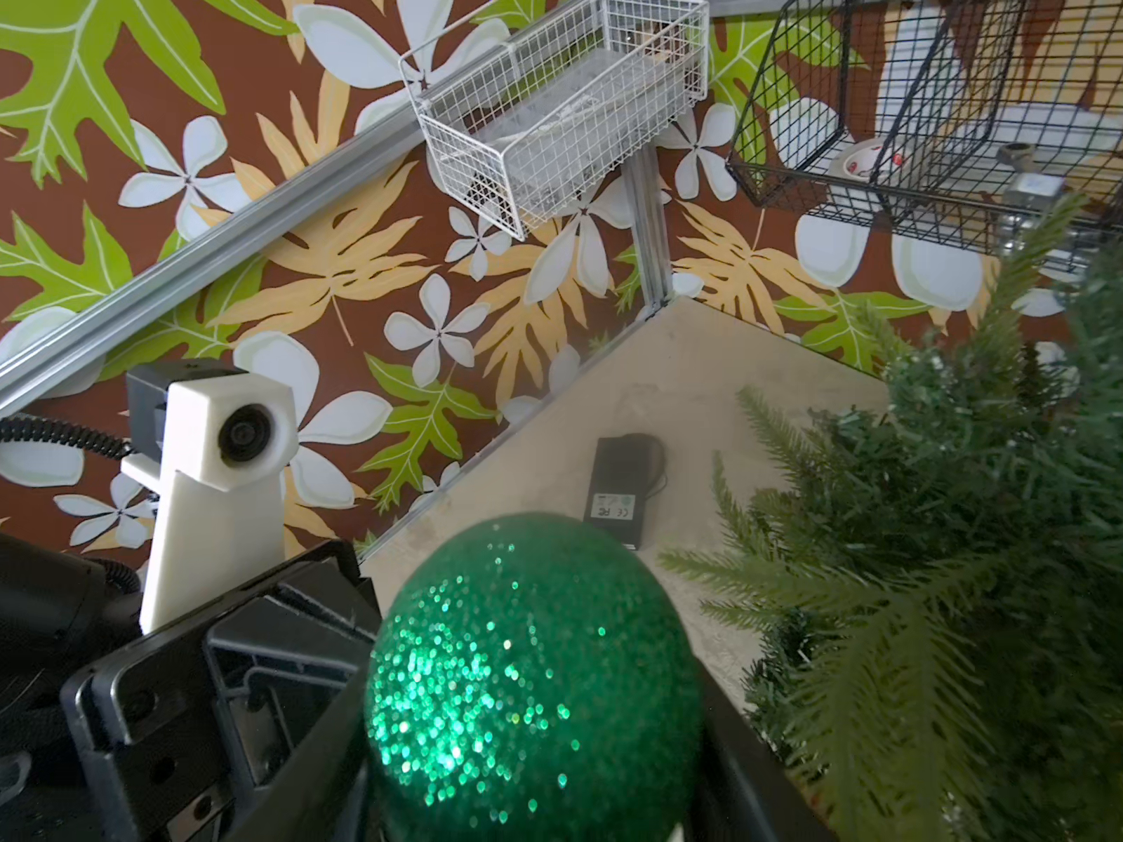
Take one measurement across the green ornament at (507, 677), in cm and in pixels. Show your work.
Real size ≈ 5.1 cm
Opposite edges: (369, 677), (697, 677)
Size in pixels = 697 − 369 = 328 px
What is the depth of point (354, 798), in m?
0.073
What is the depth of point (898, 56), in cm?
38.5
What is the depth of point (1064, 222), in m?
0.168
